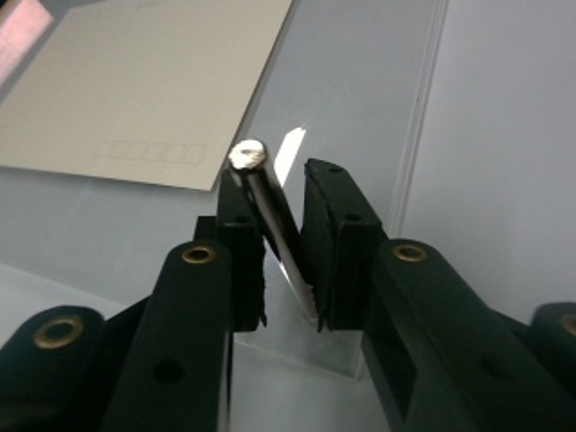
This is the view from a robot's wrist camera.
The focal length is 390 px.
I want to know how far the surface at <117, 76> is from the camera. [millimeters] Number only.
210
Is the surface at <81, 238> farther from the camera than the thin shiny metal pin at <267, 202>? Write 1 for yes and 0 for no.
1
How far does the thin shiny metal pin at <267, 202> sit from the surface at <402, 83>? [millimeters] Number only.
81
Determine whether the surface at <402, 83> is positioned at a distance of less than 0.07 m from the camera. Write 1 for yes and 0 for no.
0
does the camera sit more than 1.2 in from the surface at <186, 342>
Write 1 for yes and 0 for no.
1
